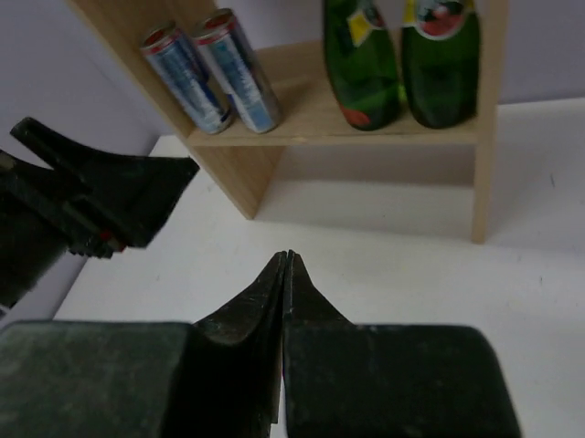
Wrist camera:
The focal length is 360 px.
Operator: the camera and the spot at (258, 405) less than 3.6 centimetres apart? Write 1 for yes and 0 for no.
Robot: 0
Operator: Now determine: the spot at (62, 234) or the spot at (500, 310), which is farther from the camera?
Robot: spot at (500, 310)
Operator: distance camera the spot at (133, 180)
Answer in centimetres. Leave out the unit.
Robot: 25.2
Operator: From the camera, how far is the spot at (380, 16), in centimetres? Leave out the unit.
Robot: 31.5
Operator: Calculate the distance from the spot at (380, 16) to the spot at (27, 297). Answer in centimetres. Leave out the unit.
Robot: 76.6
